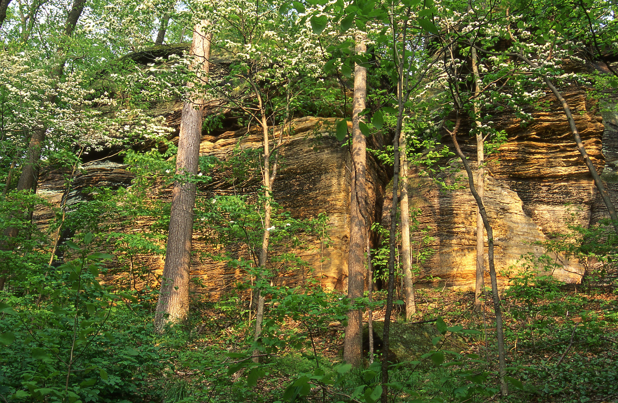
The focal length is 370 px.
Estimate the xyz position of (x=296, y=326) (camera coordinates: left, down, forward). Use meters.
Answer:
(0.31, 3.17, 9.38)

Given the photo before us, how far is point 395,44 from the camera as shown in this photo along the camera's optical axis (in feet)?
7.61

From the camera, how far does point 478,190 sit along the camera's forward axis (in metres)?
10.8

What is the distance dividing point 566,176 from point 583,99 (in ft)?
8.47

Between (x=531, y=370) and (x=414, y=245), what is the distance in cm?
883

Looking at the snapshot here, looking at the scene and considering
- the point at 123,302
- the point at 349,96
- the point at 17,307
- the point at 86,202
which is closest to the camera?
the point at 17,307

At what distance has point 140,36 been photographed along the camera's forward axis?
916 cm

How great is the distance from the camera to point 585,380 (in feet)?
16.5

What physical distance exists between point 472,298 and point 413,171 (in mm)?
5146

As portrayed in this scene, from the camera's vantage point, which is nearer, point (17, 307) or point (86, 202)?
point (17, 307)

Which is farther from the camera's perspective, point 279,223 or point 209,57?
point 209,57

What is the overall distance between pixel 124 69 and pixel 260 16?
5.96 meters

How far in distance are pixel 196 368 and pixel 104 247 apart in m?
7.92

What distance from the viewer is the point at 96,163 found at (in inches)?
540

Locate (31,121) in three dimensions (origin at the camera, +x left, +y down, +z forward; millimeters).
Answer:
(8224, -2361, 10961)

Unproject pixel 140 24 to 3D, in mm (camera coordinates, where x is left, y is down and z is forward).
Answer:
(4124, -4349, 9055)

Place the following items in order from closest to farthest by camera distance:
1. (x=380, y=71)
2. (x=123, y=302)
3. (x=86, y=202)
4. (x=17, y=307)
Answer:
(x=380, y=71) < (x=17, y=307) < (x=123, y=302) < (x=86, y=202)

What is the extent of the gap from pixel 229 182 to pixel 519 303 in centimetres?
914

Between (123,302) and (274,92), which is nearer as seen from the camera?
(123,302)

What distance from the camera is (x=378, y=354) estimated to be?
7.66 metres

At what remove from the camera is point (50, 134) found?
11.5 meters

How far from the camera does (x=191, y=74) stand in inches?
310

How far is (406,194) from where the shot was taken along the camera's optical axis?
11203mm
